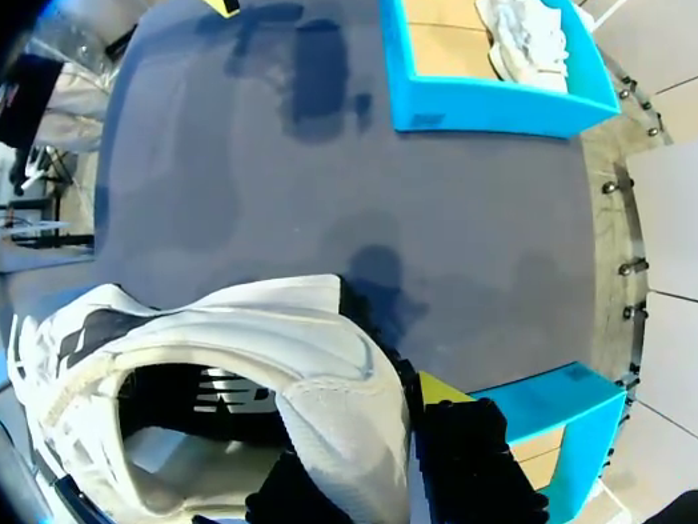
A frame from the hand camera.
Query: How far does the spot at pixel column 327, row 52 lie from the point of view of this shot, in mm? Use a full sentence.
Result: From where the picture was taken, the spot at pixel column 327, row 52 is about 361 mm away.
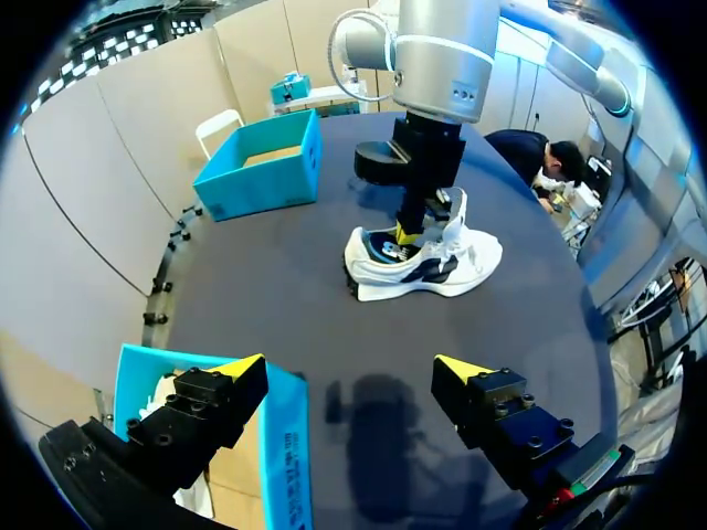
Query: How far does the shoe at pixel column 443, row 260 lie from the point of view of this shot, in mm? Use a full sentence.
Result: From where the picture was taken, the shoe at pixel column 443, row 260 is about 339 mm away.
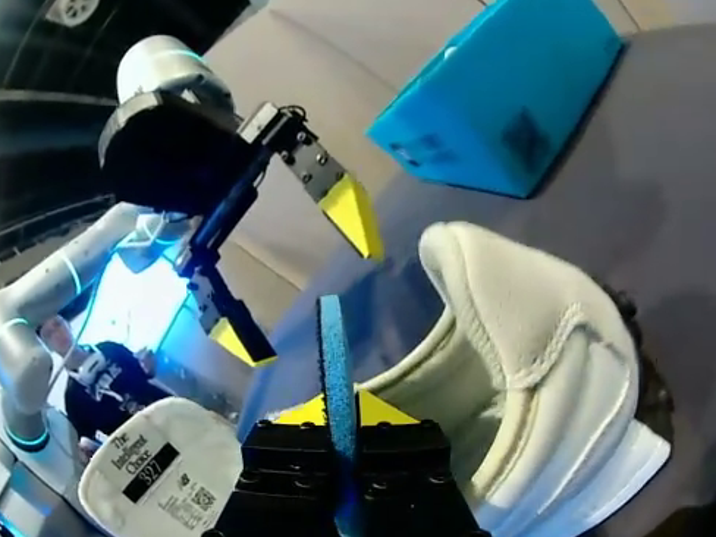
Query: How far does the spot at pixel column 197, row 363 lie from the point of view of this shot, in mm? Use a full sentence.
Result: From where the picture was taken, the spot at pixel column 197, row 363 is about 2039 mm away.
